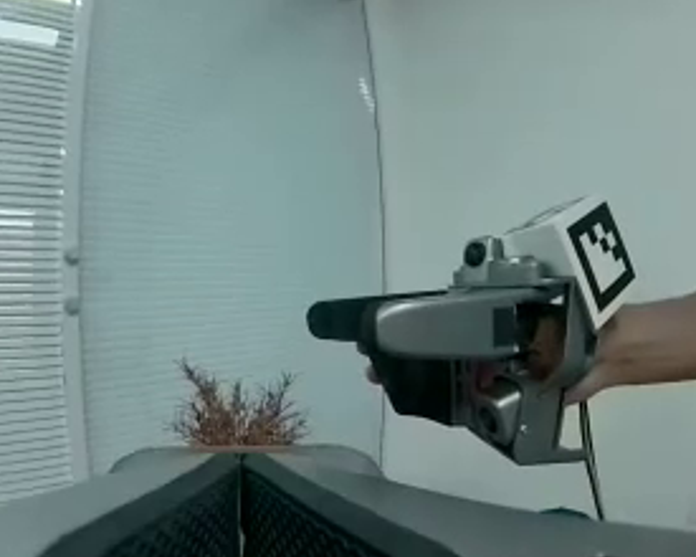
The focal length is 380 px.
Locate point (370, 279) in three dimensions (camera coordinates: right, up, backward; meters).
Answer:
(0.081, -0.005, -1.375)

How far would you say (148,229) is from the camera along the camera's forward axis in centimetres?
77.5

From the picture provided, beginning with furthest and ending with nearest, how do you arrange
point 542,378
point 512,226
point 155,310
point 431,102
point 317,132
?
point 431,102
point 512,226
point 317,132
point 155,310
point 542,378

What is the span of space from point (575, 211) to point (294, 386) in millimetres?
1001

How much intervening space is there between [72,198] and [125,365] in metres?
0.39

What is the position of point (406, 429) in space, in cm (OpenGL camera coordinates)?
(23.9, -57.6, -146.4)

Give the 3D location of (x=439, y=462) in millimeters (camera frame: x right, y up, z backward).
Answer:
(359, -674, -1390)

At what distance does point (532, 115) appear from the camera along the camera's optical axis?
4.279ft

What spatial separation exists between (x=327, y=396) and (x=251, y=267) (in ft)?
1.64

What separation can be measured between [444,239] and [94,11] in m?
1.34

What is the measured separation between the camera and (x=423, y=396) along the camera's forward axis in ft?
0.83

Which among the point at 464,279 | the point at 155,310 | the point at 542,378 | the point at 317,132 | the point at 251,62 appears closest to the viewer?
the point at 542,378

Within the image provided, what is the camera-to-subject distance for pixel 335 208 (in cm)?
124.5

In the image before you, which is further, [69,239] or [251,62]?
[251,62]

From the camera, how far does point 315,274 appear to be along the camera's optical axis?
1171 millimetres

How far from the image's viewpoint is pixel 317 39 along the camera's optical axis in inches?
48.03

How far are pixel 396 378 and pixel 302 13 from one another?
1355 mm

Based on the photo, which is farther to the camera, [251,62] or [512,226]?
[512,226]

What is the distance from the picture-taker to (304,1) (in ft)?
3.89

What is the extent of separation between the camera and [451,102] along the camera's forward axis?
147.9 cm

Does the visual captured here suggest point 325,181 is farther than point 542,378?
Yes

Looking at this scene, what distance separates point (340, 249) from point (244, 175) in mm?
417

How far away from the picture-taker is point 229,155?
94.3cm
